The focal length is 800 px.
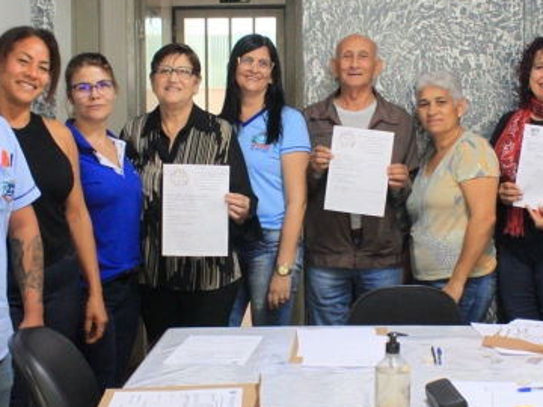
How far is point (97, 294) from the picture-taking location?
2967 millimetres

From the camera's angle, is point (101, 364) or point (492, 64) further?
point (492, 64)

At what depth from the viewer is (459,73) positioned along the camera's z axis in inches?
146

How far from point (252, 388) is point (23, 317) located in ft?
3.48

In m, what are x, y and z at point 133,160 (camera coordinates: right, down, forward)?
(-0.53, -0.17, 3.12)

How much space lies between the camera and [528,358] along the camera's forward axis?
2.27 m

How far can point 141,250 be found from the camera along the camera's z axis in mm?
3078

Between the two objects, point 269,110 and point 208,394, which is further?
point 269,110

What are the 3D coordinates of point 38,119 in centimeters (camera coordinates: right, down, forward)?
(-81, -29, 285)

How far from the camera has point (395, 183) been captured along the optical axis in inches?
128

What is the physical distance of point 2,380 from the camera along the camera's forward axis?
2.46 m

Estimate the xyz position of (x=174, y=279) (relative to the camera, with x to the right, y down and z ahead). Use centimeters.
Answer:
(-36, 29, 303)

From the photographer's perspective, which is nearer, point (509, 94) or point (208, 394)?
point (208, 394)

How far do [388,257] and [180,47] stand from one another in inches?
46.7

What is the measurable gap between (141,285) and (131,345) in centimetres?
26

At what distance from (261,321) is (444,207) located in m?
0.88

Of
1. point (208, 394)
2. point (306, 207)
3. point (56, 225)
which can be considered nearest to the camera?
point (208, 394)

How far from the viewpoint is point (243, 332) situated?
2649 mm

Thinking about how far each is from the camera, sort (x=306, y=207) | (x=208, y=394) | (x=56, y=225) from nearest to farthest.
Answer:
(x=208, y=394)
(x=56, y=225)
(x=306, y=207)

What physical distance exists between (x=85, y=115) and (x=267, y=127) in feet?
2.30

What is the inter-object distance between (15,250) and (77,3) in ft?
9.28

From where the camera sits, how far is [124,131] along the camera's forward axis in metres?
3.23

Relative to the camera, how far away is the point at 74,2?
507 centimetres
